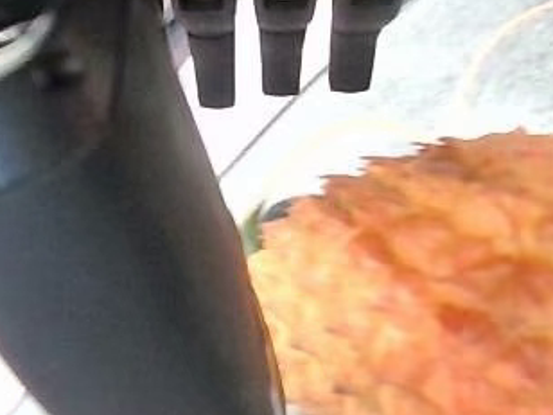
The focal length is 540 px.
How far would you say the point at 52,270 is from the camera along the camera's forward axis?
0.051m

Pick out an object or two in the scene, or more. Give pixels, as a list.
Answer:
- pineapple (460, 318)

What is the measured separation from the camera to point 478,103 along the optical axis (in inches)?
9.06

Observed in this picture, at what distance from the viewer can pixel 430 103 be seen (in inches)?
9.86

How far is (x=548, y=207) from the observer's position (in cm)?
12.3

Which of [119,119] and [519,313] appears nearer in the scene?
[119,119]

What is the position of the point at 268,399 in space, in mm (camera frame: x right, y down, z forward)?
(-1, 27, 81)

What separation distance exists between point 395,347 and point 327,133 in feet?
0.613

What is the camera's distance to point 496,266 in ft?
0.395

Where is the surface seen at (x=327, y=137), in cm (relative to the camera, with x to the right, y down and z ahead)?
(2.8, -3.9, 29.6)

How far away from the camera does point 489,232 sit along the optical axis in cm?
12.5

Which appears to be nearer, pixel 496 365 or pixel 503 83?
pixel 496 365

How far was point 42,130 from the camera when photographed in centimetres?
4.4

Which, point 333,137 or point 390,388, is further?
point 333,137

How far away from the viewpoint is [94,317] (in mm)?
55

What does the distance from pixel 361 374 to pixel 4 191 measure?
10.1 cm
